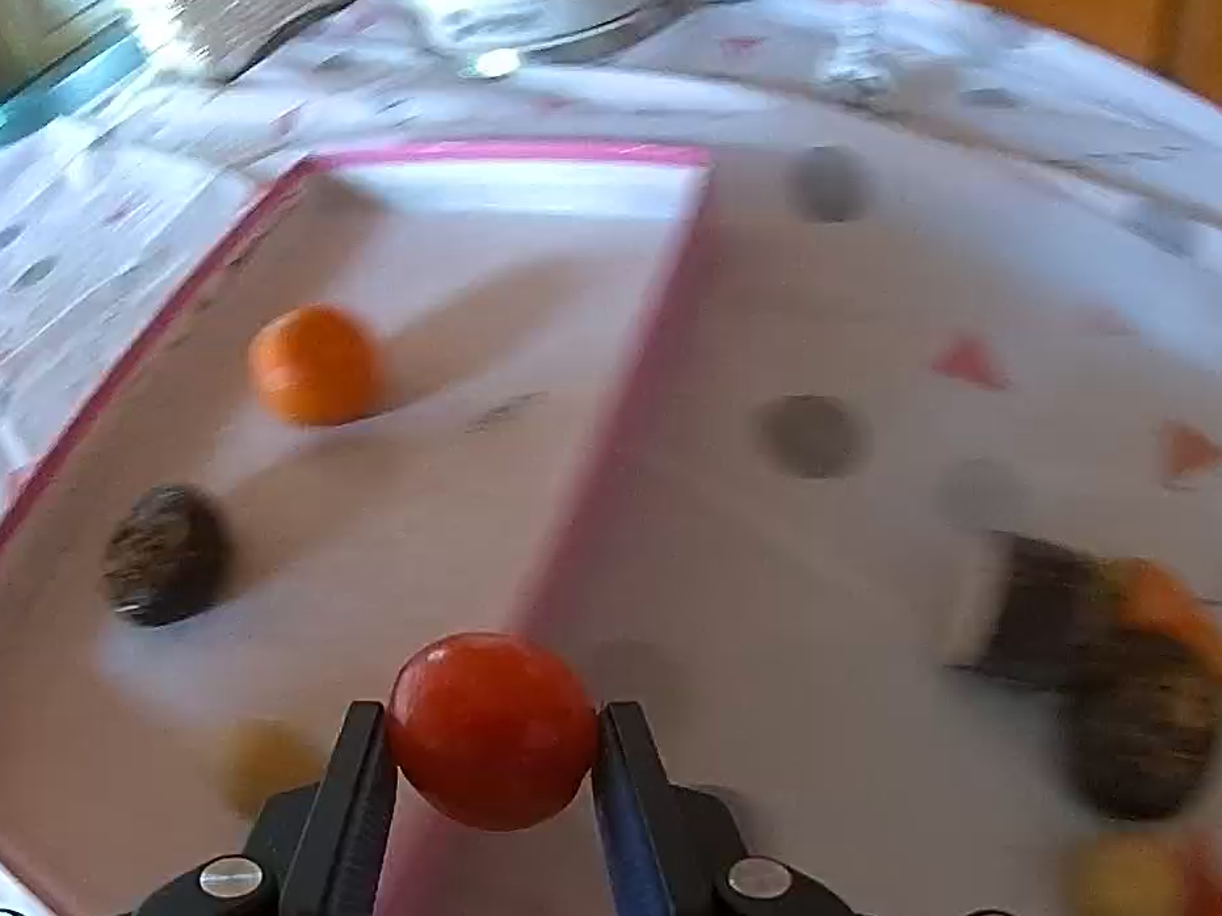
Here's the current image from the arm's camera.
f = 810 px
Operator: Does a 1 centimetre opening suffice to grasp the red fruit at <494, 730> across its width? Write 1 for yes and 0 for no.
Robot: 0
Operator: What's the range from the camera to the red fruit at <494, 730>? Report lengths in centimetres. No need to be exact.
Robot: 10 centimetres
